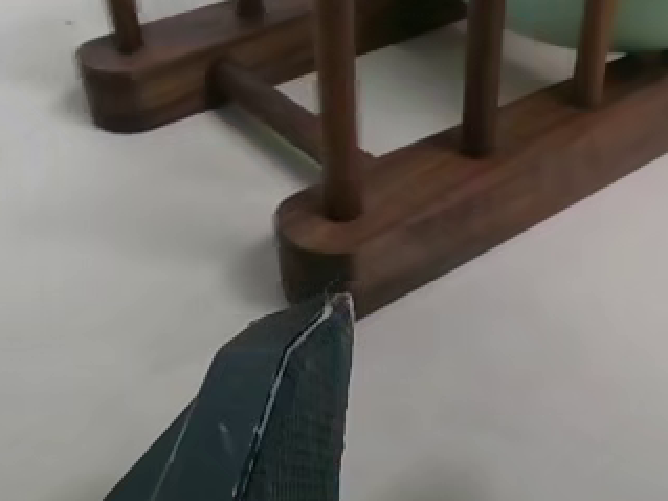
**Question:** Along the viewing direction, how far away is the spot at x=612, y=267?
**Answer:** Around 182 millimetres.

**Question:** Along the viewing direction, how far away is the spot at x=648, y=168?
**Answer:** Around 212 millimetres.

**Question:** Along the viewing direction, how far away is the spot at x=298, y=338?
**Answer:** Around 86 millimetres.

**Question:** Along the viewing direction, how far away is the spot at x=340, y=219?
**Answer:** Around 170 millimetres.

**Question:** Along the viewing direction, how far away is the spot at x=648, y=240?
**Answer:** Around 189 millimetres.

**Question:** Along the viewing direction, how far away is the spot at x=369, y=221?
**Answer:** Around 170 millimetres.

